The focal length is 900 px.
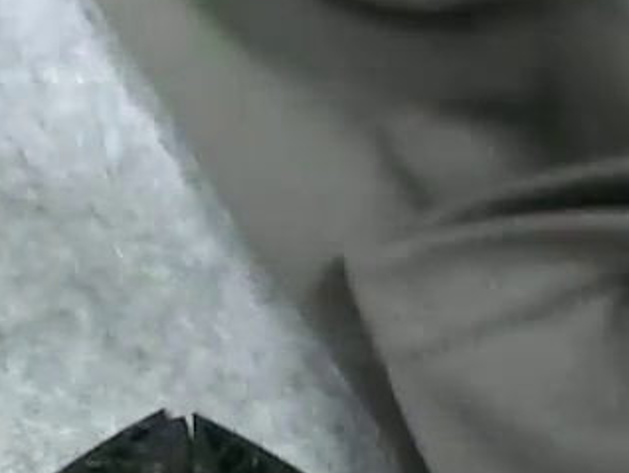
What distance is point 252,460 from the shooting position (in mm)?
120

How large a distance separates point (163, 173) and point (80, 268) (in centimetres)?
2.3

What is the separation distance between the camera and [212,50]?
6.21 inches

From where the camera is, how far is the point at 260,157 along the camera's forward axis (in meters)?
0.162

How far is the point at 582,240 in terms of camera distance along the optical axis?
16.5cm

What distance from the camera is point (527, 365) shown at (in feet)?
0.551

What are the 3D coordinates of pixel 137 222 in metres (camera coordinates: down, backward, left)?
(-0.003, -0.160, 0.032)

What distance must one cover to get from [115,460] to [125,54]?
0.071m

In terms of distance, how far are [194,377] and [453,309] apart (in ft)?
0.163

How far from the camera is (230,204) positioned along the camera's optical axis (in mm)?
162

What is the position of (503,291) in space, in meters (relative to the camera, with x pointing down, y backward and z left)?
(0.010, -0.168, -0.035)

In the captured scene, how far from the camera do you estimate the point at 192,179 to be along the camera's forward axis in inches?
6.28

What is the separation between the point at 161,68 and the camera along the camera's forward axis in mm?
156

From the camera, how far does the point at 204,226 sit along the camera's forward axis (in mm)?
161

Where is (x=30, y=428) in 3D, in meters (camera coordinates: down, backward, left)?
(0.036, -0.165, 0.054)

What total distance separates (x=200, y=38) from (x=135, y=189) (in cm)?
2.8

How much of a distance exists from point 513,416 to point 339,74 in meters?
0.069
